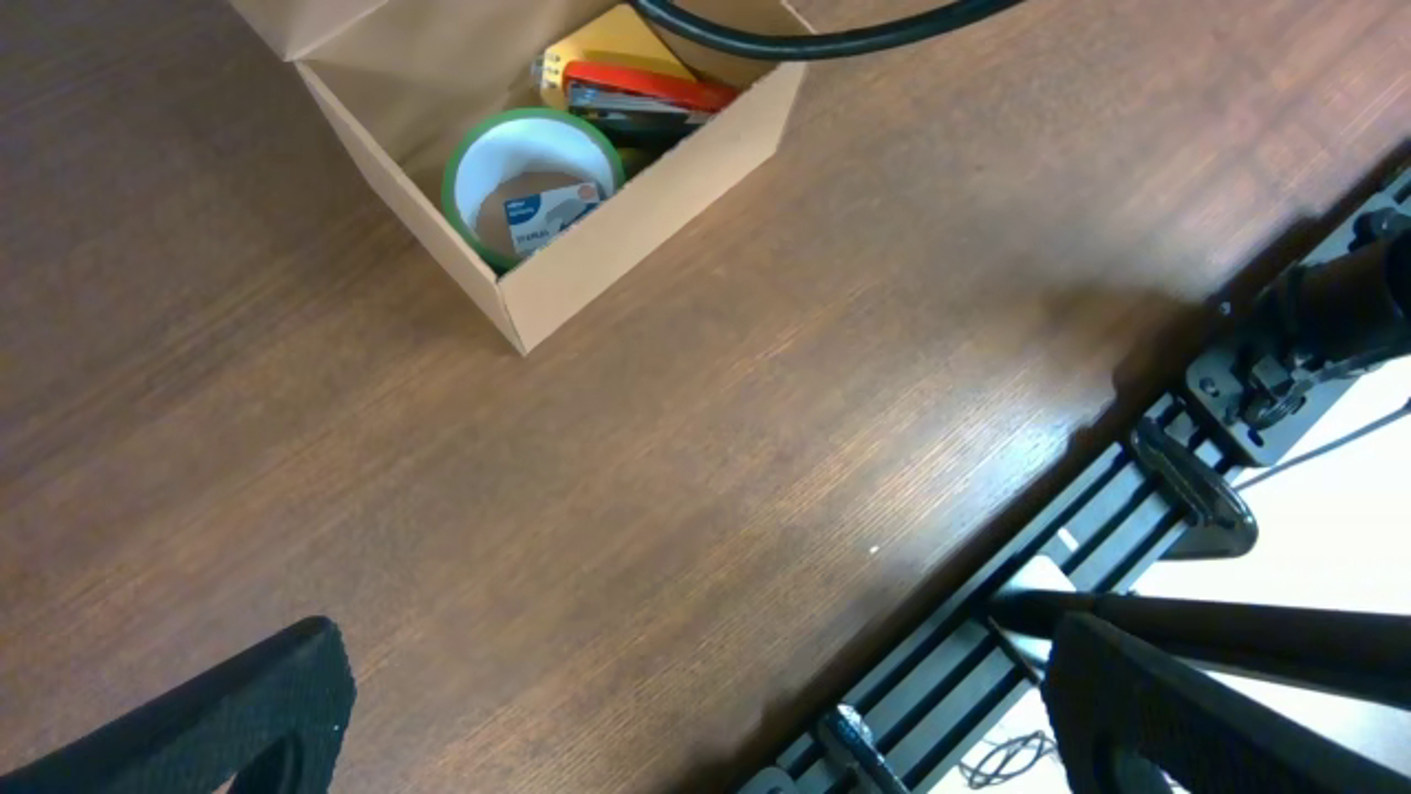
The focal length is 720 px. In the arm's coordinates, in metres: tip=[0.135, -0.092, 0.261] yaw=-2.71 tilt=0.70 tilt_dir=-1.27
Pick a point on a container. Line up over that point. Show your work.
Container: at (664, 186)
Spot straight below the gripper: (643, 593)
Offset right in the image: about 0.001 m
Offset up in the image: about 0.182 m
Image right, in the arm's axes = (cos(yaw), sin(yaw)) = (cos(-2.71), sin(-2.71)) = (-0.908, -0.418)
Image up, in the arm's axes = (-sin(yaw), cos(yaw)) = (0.418, -0.908)
Move = offset right * image right + offset up * image up = 0.001 * (-0.908, -0.418) + 0.182 * (0.418, -0.908) = (0.075, -0.166) m
Goal = tip + move = (0.135, -0.092) + (0.075, -0.166) = (0.210, -0.258) m
Length of the move = sqrt(0.075^2 + (-0.166)^2) = 0.182 m
Lined up already (within 0.02 m)? 0.182 >= 0.02, so no
